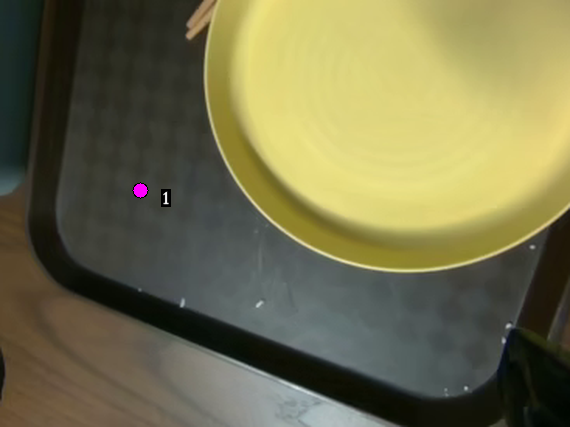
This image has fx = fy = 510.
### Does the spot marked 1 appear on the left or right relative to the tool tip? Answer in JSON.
{"answer": "left"}

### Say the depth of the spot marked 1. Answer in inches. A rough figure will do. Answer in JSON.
{"answer_in": 12}

